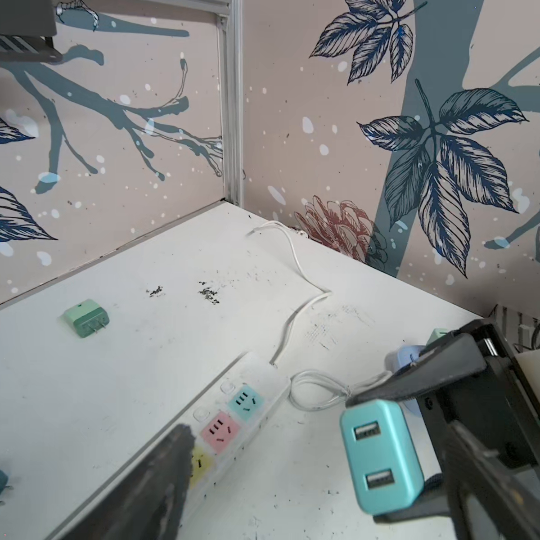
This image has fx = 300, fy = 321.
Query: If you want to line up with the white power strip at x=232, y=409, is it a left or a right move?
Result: left
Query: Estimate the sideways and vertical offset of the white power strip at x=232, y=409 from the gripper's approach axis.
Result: left 9.9cm and down 22.9cm
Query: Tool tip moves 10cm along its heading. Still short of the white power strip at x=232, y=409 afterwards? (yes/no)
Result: yes
